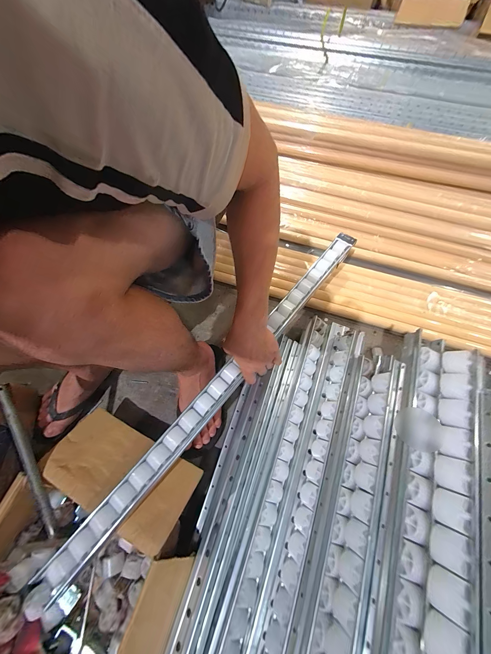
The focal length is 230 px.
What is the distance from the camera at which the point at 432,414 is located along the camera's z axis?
1.055 ft

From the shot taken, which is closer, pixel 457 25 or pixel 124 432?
pixel 124 432

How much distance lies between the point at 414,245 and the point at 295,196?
36.6 centimetres

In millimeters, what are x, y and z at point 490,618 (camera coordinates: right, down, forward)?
(221, 263, 209)

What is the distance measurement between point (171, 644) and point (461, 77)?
6.234 ft

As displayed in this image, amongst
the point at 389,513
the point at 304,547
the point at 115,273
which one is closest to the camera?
the point at 115,273

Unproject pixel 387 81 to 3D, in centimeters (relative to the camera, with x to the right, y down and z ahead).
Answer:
(58.9, -101.6, 96.0)

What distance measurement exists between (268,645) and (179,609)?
0.15 meters

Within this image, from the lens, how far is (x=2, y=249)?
14.5 centimetres

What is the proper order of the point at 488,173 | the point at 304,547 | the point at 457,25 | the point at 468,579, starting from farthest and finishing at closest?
the point at 457,25 > the point at 488,173 > the point at 304,547 > the point at 468,579

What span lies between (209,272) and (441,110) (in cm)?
120.5

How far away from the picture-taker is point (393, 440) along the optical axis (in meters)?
0.33

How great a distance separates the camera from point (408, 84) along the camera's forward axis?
0.95 m

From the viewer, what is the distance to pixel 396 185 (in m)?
0.65

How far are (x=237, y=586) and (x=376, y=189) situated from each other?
0.94 metres

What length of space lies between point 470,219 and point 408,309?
290 mm

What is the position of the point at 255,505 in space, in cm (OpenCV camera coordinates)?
(1.9, 32.7, 42.4)

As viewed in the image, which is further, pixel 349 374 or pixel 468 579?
pixel 349 374

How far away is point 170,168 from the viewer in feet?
0.52

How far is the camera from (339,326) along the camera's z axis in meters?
0.54

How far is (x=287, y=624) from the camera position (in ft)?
1.07

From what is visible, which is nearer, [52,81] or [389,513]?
[52,81]

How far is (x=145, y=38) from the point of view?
0.10 meters
